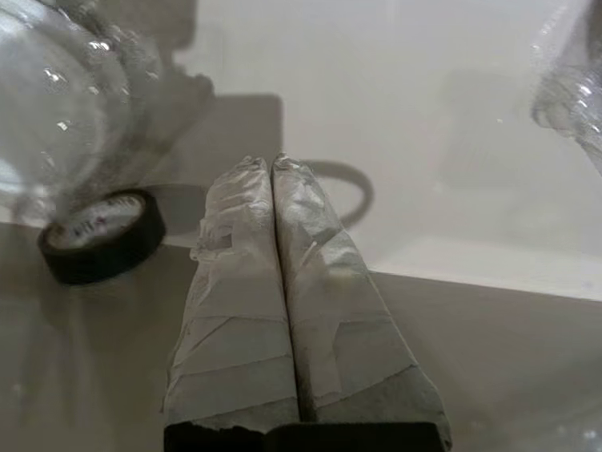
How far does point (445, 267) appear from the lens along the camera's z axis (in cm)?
29.6

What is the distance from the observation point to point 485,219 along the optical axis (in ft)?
0.923

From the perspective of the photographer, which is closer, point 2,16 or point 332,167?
point 2,16

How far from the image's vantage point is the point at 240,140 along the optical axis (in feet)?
0.805

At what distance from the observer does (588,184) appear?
277mm

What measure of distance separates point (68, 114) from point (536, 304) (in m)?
0.263

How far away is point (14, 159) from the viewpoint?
8.23 inches

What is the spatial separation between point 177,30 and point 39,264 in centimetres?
13.3

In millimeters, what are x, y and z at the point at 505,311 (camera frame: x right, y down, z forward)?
(108, 45, 298)

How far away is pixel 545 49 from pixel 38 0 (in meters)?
0.215

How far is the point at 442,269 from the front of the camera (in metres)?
0.297

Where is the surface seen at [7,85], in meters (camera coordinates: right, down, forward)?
(-0.118, -0.057, 0.192)

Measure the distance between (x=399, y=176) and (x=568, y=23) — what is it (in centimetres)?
9.5

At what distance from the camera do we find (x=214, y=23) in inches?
8.56

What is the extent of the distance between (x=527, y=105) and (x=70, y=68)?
0.204m

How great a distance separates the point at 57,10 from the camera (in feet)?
0.612

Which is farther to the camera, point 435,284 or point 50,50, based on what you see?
point 435,284

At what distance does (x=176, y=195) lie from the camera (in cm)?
25.5

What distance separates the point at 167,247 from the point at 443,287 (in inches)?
5.96

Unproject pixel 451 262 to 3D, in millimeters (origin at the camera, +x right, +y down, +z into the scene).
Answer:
(79, 19, 294)

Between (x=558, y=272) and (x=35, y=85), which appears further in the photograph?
(x=558, y=272)
